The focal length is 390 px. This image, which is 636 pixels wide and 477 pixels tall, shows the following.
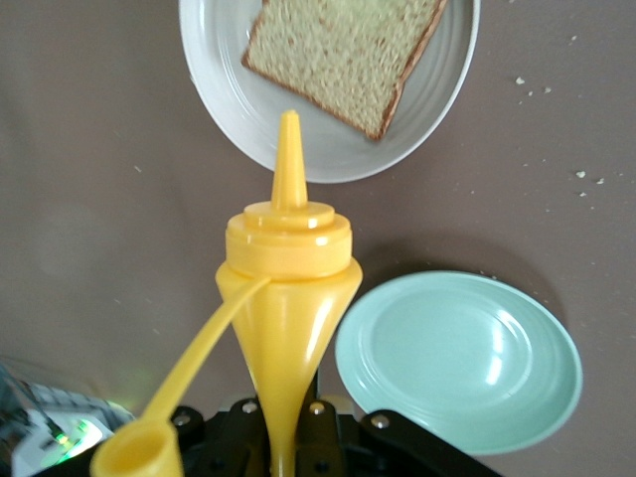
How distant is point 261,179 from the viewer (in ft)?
1.090

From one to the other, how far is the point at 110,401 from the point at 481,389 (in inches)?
20.92

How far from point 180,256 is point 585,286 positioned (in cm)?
36.5

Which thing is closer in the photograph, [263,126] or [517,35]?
[517,35]

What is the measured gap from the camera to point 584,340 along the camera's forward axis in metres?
0.305

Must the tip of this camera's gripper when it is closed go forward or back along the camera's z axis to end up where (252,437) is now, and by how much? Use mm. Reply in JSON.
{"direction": "back", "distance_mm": 60}

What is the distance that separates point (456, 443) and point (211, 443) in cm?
34.4

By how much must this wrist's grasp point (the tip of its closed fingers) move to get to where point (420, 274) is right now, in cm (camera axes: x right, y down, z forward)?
(8.7, -3.3, 13.0)

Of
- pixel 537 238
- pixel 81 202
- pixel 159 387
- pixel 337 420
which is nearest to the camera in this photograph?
pixel 337 420

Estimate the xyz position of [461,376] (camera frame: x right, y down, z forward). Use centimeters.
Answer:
(13.0, 12.5, 35.2)

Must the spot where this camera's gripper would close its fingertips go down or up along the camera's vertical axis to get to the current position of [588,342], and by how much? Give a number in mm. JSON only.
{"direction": "down", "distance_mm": 22}

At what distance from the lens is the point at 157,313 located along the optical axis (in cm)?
45.4

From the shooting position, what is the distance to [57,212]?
1.410 feet

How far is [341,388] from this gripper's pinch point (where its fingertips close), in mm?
272

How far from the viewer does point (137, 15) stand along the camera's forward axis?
0.991 ft

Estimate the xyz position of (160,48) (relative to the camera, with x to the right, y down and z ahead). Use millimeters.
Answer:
(-129, -155, 308)

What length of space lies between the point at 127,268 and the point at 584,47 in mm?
455

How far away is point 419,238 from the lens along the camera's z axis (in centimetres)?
30.9

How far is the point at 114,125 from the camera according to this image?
0.354 metres

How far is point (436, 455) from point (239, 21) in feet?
0.925

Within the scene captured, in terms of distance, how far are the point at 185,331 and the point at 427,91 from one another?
0.368 m

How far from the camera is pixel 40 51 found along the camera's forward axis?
34.4 cm

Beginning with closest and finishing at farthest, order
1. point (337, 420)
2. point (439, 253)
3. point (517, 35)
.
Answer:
point (337, 420), point (517, 35), point (439, 253)

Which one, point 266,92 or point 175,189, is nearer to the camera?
point 266,92

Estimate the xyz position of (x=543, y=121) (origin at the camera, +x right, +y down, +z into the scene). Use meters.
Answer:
(0.145, -0.078, 0.250)

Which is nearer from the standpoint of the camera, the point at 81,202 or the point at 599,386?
the point at 599,386

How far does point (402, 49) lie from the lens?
0.229 meters
